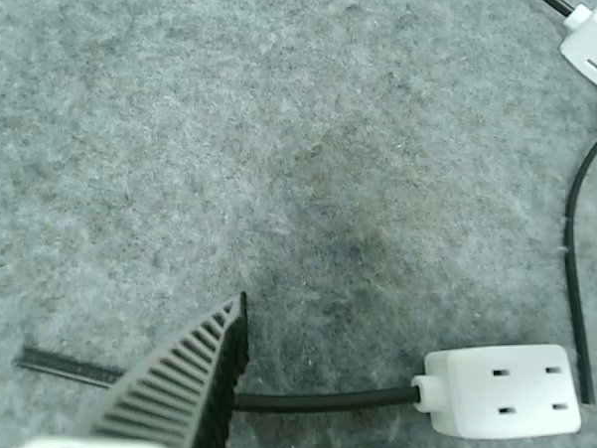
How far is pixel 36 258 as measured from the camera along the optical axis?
0.475ft

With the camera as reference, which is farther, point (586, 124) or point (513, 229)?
point (586, 124)

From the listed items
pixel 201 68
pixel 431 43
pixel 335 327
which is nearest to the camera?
pixel 335 327

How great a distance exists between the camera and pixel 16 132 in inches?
6.15

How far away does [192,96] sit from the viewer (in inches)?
6.98

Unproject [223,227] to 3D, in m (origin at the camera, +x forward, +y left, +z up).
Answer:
(0.164, 0.027, -0.001)

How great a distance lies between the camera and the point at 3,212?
14.7 cm

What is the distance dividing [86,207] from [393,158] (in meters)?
0.122

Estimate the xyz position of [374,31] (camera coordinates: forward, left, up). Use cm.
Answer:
(21.5, -3.6, 9.1)

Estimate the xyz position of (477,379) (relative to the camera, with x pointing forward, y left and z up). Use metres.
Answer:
(0.149, -0.059, -0.052)

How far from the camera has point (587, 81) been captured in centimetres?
24.3

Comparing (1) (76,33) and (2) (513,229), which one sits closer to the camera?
(1) (76,33)

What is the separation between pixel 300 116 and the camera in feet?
0.616

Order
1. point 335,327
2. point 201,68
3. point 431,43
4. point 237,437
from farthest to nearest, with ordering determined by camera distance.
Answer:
1. point 431,43
2. point 201,68
3. point 335,327
4. point 237,437

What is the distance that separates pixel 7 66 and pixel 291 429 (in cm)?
16.3

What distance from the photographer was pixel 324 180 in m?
0.181

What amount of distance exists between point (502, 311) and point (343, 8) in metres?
0.153

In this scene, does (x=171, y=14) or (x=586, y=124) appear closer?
(x=171, y=14)

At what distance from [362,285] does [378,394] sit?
3.9cm

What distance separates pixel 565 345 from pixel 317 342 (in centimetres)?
10.7

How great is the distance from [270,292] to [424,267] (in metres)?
0.064

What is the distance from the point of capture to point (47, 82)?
0.538ft

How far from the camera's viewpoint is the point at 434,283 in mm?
178
